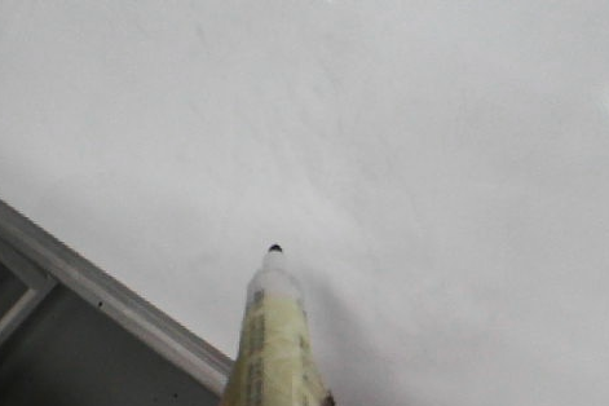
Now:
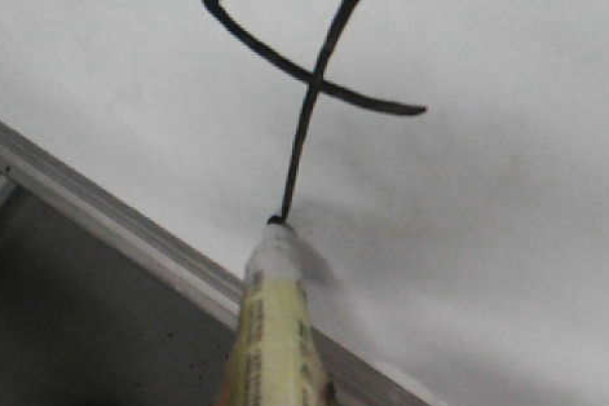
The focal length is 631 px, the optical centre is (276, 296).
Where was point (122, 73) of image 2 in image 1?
[204, 242]
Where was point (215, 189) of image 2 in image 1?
hidden
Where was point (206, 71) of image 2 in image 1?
[270, 246]
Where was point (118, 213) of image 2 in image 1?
[184, 343]
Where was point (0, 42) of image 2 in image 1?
[109, 214]
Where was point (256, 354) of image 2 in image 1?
moved
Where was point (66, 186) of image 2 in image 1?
[144, 321]
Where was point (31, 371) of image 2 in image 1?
out of view
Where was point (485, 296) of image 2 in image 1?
out of view
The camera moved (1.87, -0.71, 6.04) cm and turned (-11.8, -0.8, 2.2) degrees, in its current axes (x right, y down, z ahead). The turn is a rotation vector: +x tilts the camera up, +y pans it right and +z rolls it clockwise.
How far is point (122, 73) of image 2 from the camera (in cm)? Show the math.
In image 1: (204, 242)
Lens distortion: small
Without the rotation = (204, 242) rotated by (11.8, 0.8, -2.2) degrees = (206, 110)
Parallax in x = 206 - 122 = 84 px
Pixels from centre = 206 - 276 = -70 px
Depth = (focal length · move right - pixels from centre · move ahead) / parallax = (631 · 1.87 - (-70) · 6.04) / 84 = (1179.97 - (-422.8)) / 84 = 1602.77 / 84 = 19.1 cm
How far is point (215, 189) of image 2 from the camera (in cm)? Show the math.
In image 1: hidden, so can't triangulate
Estimated depth ≈ 19.6 cm
